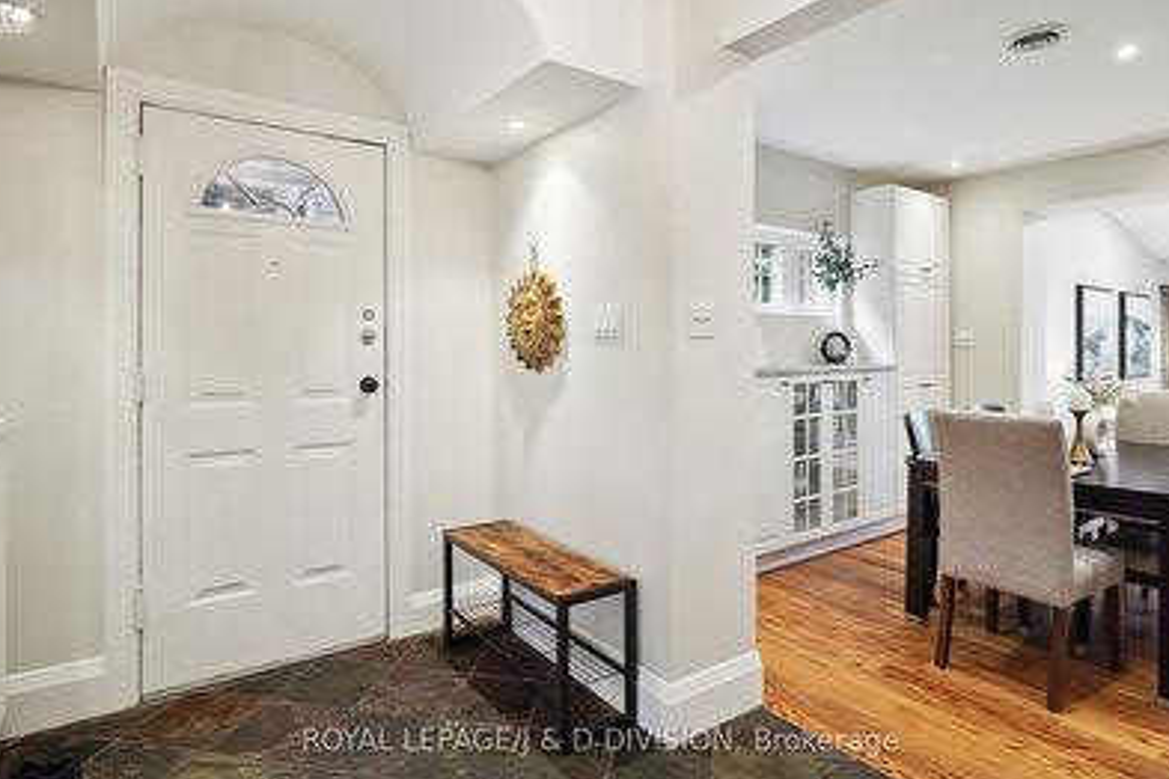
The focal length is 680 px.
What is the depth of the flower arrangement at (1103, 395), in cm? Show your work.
Edges: (1066, 397), (1131, 392)
Real size ≈ 29.9 cm
Size in the image = √((1131 - 1066)² + (397 - 392)²) = 65 px
Depth = focal length × real size / size in the image = 680 × 29.9 / 65 = 312.8 cm
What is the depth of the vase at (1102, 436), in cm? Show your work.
Edges: (1100, 408), (1100, 458)
Real size ≈ 22.3 cm
Size in the image = 458 - 408 = 50 px
Depth = focal length × real size / size in the image = 680 × 22.3 / 50 = 303.3 cm
